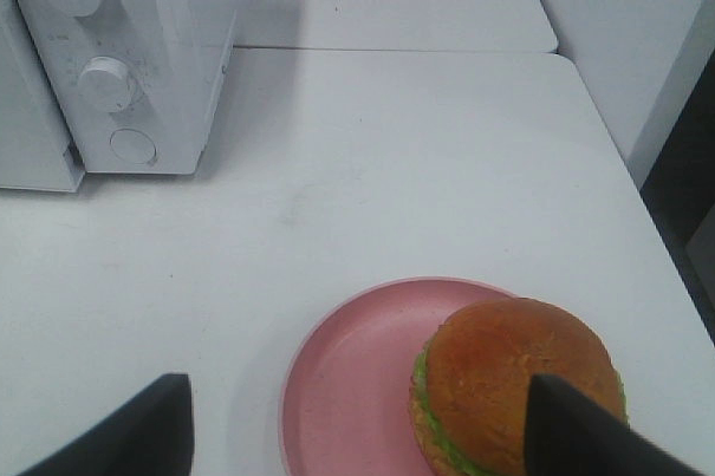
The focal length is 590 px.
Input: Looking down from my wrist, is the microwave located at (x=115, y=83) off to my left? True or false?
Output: true
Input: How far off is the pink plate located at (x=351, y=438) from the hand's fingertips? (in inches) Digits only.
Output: 10.3
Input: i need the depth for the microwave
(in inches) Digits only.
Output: 17.0
